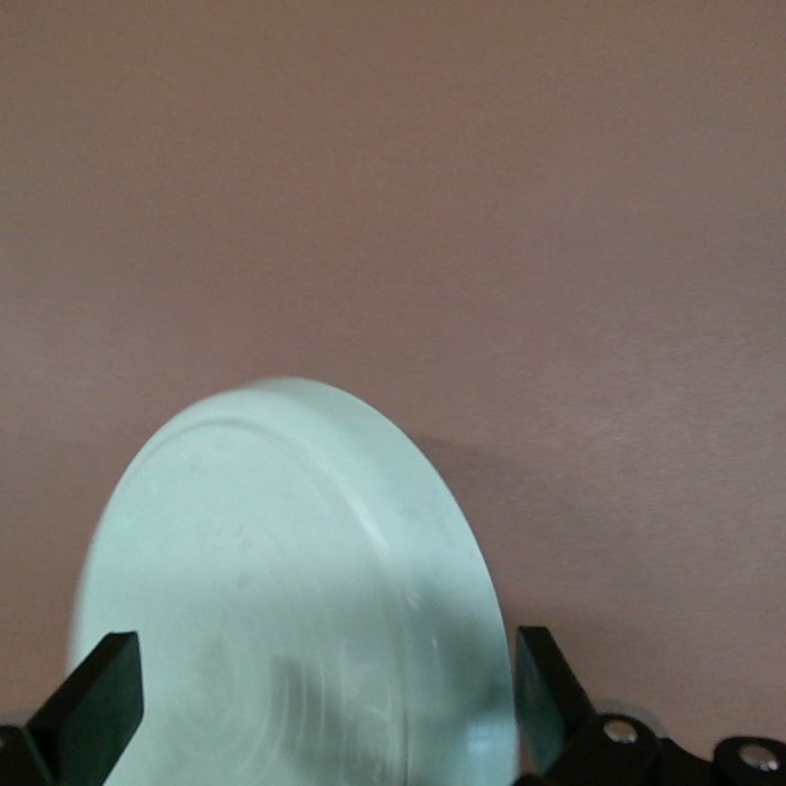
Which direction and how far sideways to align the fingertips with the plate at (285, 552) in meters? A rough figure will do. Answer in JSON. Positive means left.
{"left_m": 0.01}

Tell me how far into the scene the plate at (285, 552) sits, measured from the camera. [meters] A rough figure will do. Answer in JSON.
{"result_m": 0.16}

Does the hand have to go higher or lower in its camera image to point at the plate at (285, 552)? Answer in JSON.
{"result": "up"}

